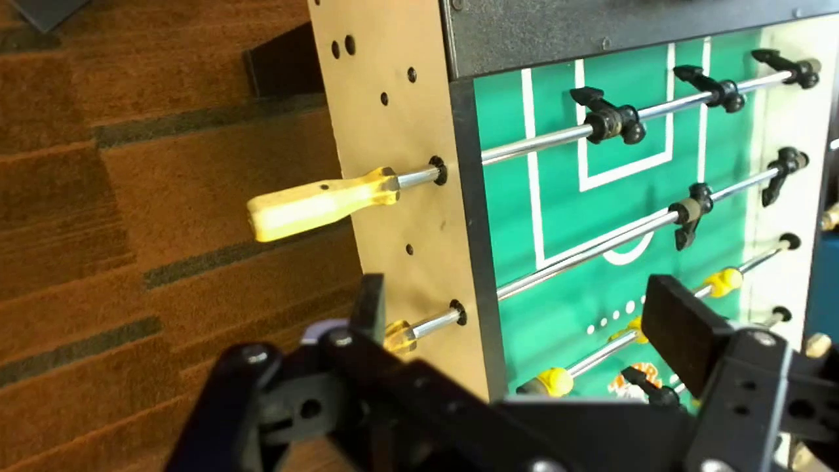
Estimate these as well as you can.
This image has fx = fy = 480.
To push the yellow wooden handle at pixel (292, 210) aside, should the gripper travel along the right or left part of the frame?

Left.

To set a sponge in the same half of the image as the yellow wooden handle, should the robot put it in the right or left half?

Left.

